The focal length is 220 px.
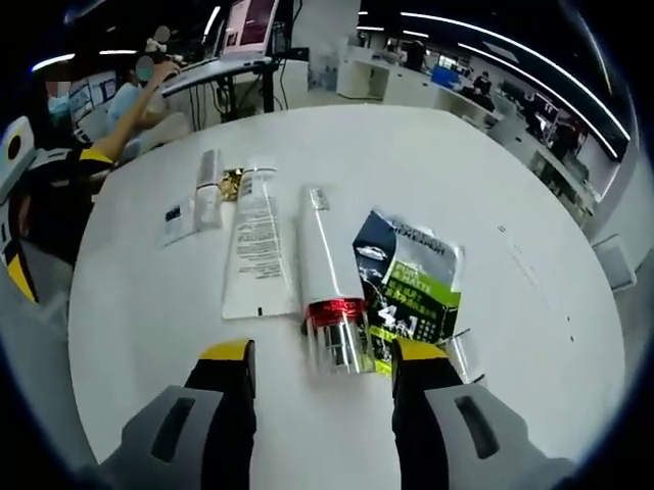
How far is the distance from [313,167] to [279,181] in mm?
53

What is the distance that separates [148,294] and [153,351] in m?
0.058

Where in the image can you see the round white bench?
(531, 306)

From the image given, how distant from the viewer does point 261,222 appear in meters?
0.186

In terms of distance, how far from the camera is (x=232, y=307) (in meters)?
0.154

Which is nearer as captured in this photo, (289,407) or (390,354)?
(289,407)

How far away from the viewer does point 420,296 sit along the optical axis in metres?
0.171

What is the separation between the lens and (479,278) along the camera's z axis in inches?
7.49

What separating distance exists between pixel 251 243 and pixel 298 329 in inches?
3.13

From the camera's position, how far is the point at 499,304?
0.560 ft

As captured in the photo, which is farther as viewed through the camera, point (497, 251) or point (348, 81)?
point (348, 81)

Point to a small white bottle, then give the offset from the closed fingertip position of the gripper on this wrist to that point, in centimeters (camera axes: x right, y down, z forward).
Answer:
(208, 188), offset (-13.4, -11.7, 7.7)

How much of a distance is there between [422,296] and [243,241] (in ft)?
0.529

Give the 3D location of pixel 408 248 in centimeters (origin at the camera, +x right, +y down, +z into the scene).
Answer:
(8.4, 0.3, 20.3)

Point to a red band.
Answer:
[335,312]

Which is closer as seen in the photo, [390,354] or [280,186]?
[390,354]

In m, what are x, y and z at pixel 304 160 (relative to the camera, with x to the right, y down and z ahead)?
(-0.027, -0.122, 0.293)

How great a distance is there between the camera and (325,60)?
2.687 m

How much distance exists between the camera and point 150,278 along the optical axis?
0.164 meters

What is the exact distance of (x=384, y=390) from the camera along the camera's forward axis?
12.7cm

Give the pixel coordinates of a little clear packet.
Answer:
(176, 219)
